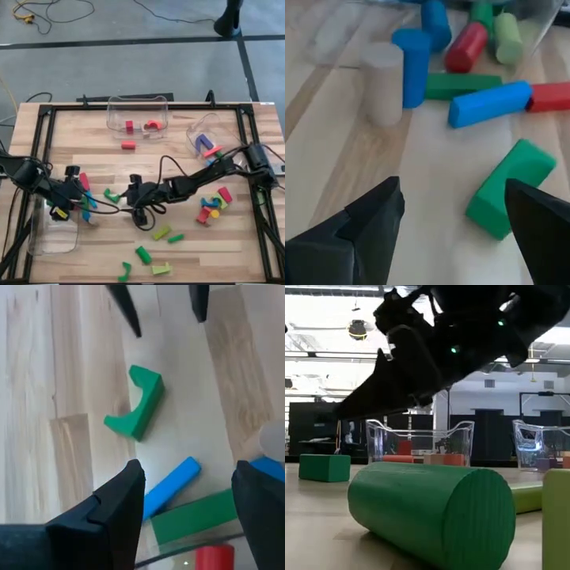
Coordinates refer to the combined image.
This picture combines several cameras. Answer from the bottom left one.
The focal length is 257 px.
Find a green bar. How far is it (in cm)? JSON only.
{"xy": [194, 517], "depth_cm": 20.7}
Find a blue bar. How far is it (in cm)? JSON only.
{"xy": [169, 486], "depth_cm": 20.7}
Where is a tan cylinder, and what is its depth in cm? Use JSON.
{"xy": [280, 439], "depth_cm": 17.3}
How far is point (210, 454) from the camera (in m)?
0.234
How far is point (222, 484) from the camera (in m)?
0.226
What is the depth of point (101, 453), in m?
0.244
